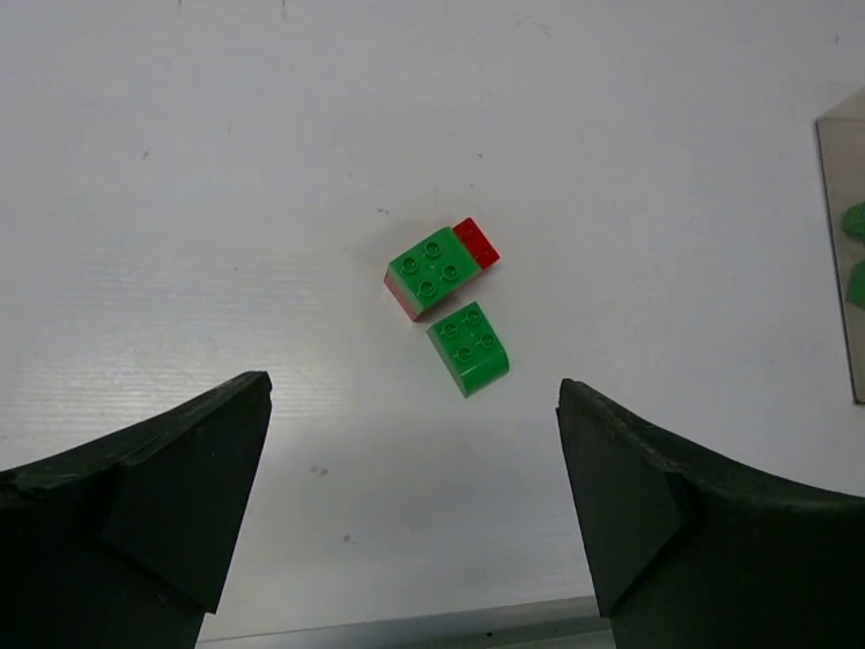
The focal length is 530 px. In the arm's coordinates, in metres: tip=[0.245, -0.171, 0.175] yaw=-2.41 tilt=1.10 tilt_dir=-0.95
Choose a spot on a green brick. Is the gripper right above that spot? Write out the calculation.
Green brick: at (437, 267)
Going straight down, the gripper lands at: (361, 415)
Error right in the image ≈ 0.035 m
Error up in the image ≈ 0.079 m
Image right, in the arm's axes = (cos(yaw), sin(yaw)) = (cos(-2.41), sin(-2.41)) = (-0.744, -0.668)
Image up, in the arm's axes = (-sin(yaw), cos(yaw)) = (0.668, -0.744)
Move = error right * image right + error up * image up = 0.035 * (-0.744, -0.668) + 0.079 * (0.668, -0.744) = (0.027, -0.082) m
New position = tip + move = (0.245, -0.171) + (0.027, -0.082) = (0.272, -0.253) m
Distance to move = sqrt(0.027^2 + (-0.082)^2) = 0.086 m
Lined up (within 0.02 m)? 0.086 >= 0.02, so no
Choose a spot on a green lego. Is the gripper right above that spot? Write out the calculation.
Green lego: at (469, 348)
Going straight down, the gripper lands at: (361, 415)
Error right in the image ≈ 0.057 m
Error up in the image ≈ 0.038 m
Image right, in the arm's axes = (cos(yaw), sin(yaw)) = (cos(-2.41), sin(-2.41)) = (-0.744, -0.668)
Image up, in the arm's axes = (-sin(yaw), cos(yaw)) = (0.668, -0.744)
Move = error right * image right + error up * image up = 0.057 * (-0.744, -0.668) + 0.038 * (0.668, -0.744) = (-0.017, -0.066) m
New position = tip + move = (0.245, -0.171) + (-0.017, -0.066) = (0.228, -0.237) m
Distance to move = sqrt((-0.017)^2 + (-0.066)^2) = 0.068 m
Lined up (within 0.02 m)? 0.068 >= 0.02, so no
